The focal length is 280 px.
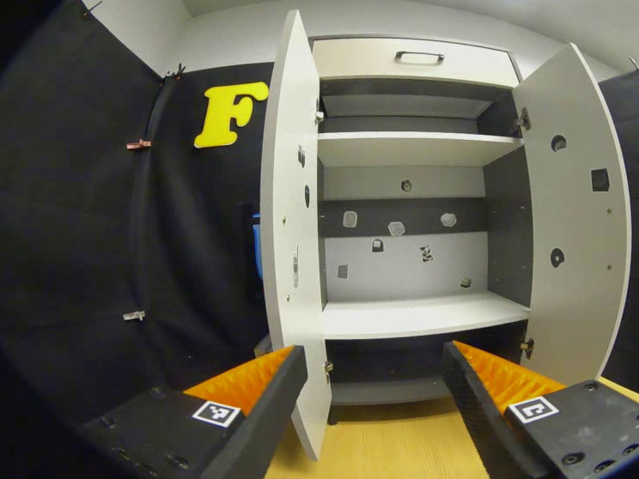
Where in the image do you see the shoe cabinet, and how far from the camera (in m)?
(416, 190), 0.681 m

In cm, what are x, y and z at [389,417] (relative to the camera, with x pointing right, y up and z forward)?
(14.2, -50.3, 52.6)

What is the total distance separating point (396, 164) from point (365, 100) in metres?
0.204

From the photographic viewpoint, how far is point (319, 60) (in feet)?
1.485

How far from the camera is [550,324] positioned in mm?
353

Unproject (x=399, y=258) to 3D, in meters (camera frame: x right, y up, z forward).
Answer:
(0.207, -0.059, 0.691)

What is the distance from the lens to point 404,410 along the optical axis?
1.780 feet

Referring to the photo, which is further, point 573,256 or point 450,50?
point 450,50

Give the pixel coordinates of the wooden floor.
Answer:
[380, 465]

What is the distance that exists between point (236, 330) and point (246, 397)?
896mm

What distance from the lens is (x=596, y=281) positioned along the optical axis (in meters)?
0.247

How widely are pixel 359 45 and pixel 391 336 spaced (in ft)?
2.156

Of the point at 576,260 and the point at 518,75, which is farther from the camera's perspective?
the point at 518,75

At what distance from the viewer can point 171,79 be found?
881mm

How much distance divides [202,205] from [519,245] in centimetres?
94.8

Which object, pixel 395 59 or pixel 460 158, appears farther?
pixel 460 158

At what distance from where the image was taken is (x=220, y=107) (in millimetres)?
879

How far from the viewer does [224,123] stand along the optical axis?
879 millimetres

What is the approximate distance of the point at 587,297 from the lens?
265mm
